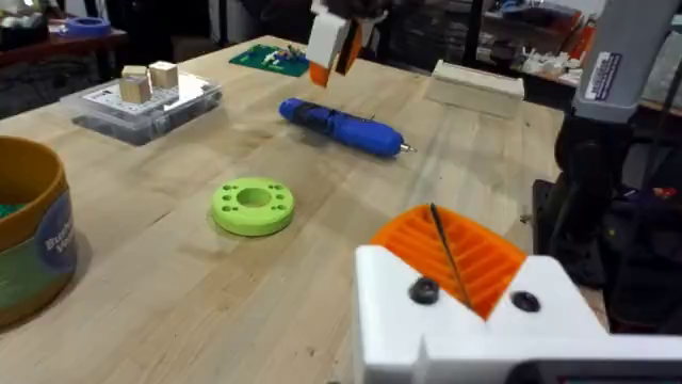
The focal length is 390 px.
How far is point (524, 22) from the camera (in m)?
1.773
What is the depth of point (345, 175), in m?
0.525
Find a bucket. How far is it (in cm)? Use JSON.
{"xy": [30, 237], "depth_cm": 26.3}
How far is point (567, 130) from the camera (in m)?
0.406
